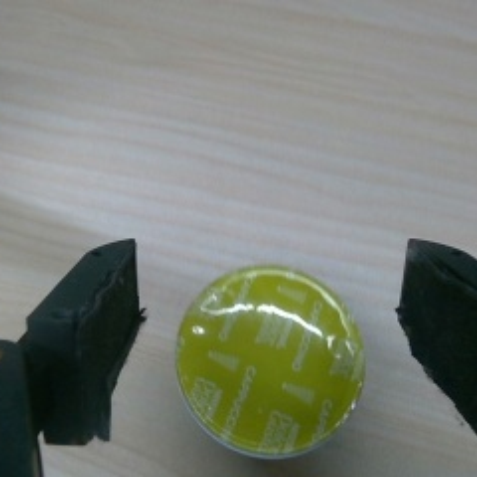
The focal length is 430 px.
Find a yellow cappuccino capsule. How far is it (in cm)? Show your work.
Pixel: (269, 340)
Opposite edges: (177, 362), (364, 362)
Apparent size = 364 - 177 = 187 px
Physical size ~ 5.2 cm
Depth = focal length * physical size / apparent size = 430 * 5.2 / 187 = 12.0 cm
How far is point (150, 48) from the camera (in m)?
0.239
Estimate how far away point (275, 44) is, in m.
0.239
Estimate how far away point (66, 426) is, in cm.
7.0
